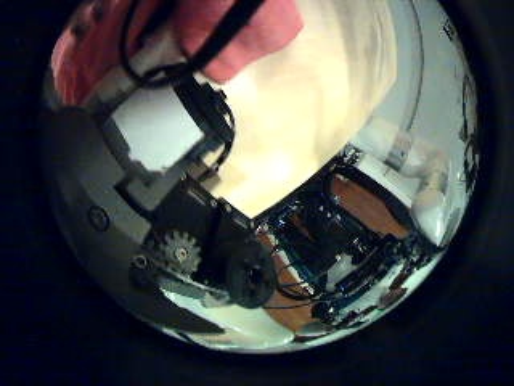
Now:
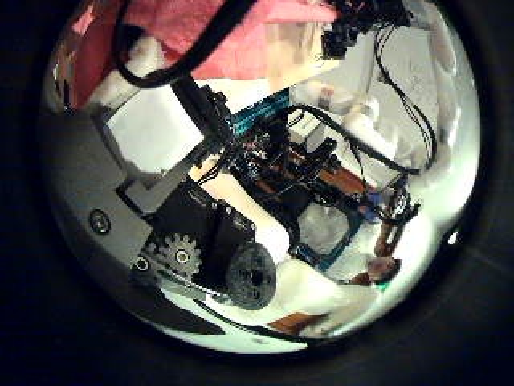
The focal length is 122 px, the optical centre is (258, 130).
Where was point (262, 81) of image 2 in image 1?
[307, 159]
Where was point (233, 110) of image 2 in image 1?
[252, 214]
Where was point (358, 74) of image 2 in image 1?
[408, 82]
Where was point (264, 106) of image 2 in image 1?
hidden
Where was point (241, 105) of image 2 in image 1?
[266, 205]
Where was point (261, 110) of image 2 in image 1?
hidden
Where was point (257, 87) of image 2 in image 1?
[297, 173]
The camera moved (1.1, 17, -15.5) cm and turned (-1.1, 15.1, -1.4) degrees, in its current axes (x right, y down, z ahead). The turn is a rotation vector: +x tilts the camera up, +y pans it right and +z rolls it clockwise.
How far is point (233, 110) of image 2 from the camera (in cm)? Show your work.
In image 1: (252, 214)
Lens distortion: too large to triangulate
Depth by eye ≈ 30.3 cm
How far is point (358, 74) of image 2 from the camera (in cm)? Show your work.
In image 1: (408, 82)
Lens distortion: too large to triangulate
Depth by eye ≈ 80.2 cm
